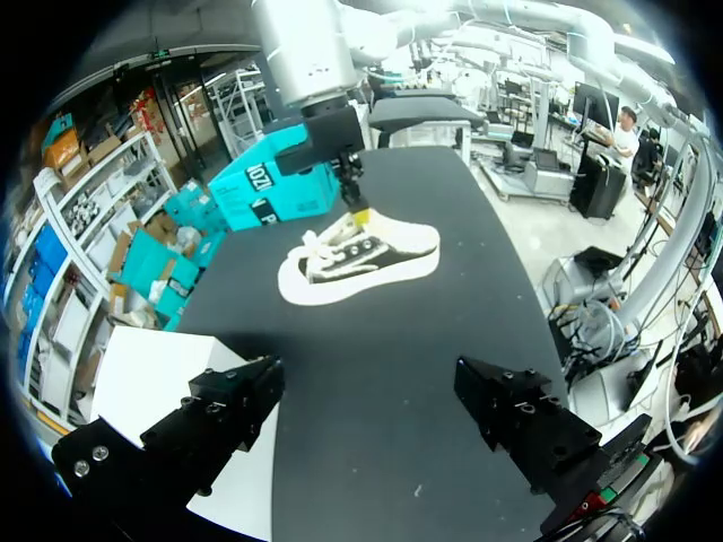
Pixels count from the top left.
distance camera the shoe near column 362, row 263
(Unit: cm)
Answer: 32.8
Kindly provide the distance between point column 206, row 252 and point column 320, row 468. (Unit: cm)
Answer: 180.6
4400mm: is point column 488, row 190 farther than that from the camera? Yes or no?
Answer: No.
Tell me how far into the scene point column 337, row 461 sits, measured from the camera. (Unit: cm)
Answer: 21.5
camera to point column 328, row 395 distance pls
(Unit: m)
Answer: 0.272
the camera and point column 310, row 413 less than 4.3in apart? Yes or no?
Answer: No.
